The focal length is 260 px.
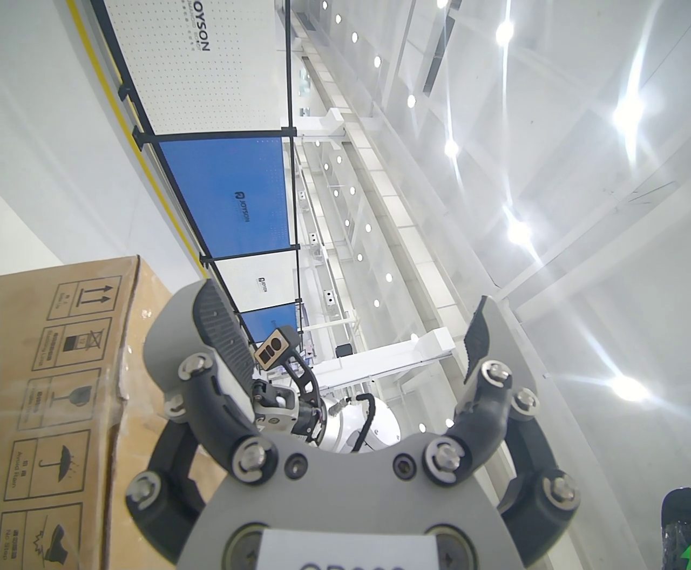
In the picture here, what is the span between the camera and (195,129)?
1891 millimetres

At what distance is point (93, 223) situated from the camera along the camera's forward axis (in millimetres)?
1242

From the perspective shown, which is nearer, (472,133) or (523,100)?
(523,100)

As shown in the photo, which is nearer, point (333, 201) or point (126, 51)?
point (126, 51)

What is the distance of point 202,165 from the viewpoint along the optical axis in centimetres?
213.6

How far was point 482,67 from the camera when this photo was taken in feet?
23.076

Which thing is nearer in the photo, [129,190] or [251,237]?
[129,190]

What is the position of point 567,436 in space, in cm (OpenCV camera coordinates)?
(595.7, 423.4, 673.1)

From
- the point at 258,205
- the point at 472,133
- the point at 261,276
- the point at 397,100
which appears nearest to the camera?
the point at 258,205

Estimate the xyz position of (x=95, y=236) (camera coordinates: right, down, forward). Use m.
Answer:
(-1.320, -0.246, 1.249)

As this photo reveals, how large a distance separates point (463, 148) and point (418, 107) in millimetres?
2446

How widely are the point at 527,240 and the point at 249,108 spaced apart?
7600 millimetres

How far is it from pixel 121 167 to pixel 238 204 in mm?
1054

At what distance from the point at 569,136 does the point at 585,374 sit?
586.4 cm

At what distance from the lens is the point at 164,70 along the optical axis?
1.537 metres

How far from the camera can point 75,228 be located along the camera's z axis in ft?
3.650

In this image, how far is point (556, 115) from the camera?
574.7cm

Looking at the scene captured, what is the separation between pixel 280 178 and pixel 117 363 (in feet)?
8.398

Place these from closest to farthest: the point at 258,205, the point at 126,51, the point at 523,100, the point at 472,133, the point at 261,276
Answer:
the point at 126,51 → the point at 258,205 → the point at 261,276 → the point at 523,100 → the point at 472,133

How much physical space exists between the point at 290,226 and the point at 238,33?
1.744 m

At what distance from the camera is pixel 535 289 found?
7.091 meters

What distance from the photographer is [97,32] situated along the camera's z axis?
1.291 metres

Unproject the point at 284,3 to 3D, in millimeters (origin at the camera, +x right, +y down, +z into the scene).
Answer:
(-458, -1851, 1566)
